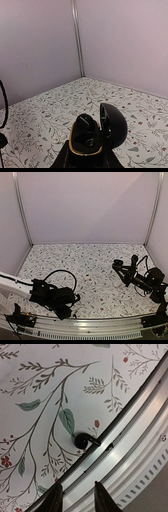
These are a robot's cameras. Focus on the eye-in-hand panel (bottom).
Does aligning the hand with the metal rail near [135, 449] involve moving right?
Yes.
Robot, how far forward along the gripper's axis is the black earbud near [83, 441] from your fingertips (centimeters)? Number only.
4.7
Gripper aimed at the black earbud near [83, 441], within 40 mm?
Yes.
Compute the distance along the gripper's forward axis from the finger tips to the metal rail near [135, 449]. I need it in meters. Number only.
0.059
